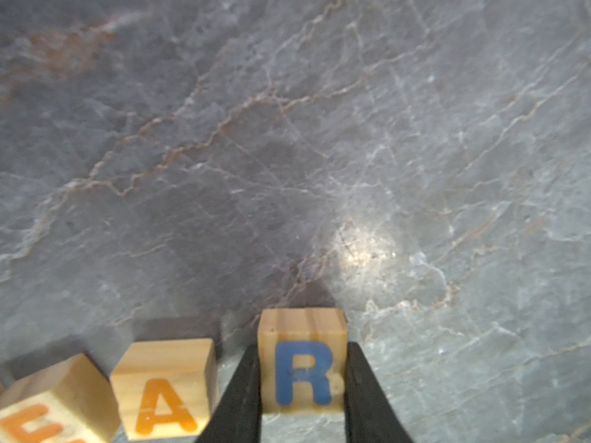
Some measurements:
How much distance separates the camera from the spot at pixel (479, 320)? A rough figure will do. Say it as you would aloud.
Eleven centimetres
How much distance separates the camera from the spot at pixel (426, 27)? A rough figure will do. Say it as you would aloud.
Seven centimetres
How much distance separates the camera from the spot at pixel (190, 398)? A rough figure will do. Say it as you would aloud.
Nine centimetres
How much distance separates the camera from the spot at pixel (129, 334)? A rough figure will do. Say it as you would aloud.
Nine centimetres
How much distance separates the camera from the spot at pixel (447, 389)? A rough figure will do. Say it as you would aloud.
Twelve centimetres
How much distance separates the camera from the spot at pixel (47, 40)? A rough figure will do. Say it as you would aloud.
Six centimetres
